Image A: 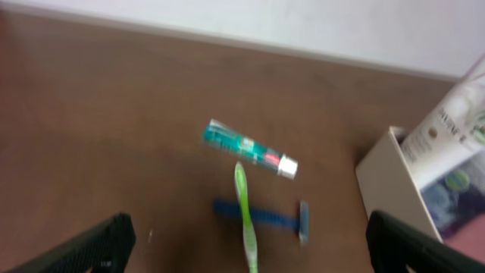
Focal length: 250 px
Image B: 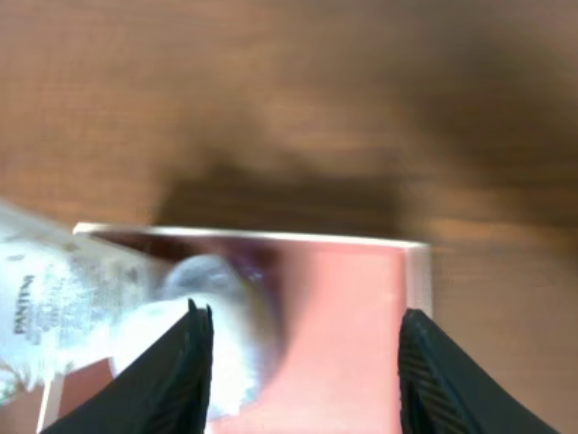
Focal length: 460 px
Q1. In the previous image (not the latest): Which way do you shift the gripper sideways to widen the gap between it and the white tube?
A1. left

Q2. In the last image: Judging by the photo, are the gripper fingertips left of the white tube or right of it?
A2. right

